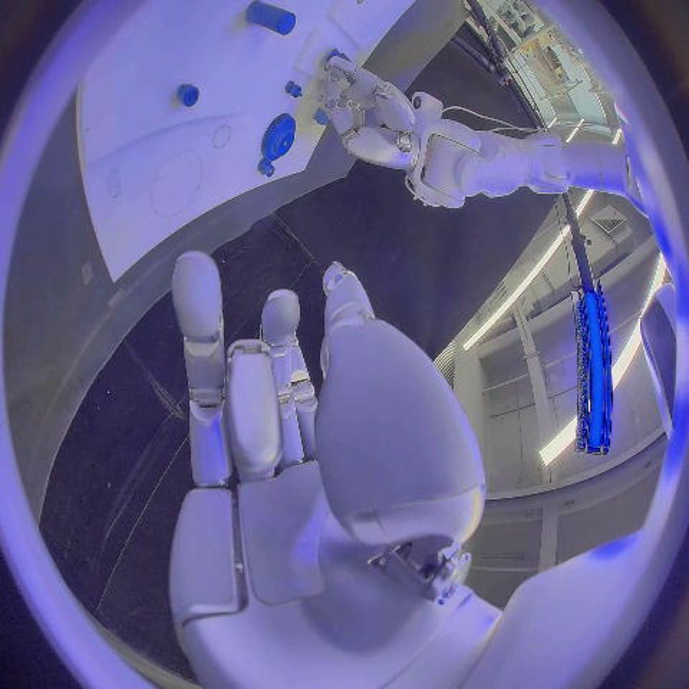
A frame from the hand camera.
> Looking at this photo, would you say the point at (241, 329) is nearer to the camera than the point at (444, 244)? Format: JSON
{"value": true}
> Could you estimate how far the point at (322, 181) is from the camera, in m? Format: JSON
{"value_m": 0.511}
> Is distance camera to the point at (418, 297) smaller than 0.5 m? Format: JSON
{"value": false}
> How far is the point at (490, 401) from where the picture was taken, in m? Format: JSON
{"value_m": 2.128}
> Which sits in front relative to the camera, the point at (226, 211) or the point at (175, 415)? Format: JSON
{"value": "point at (226, 211)"}
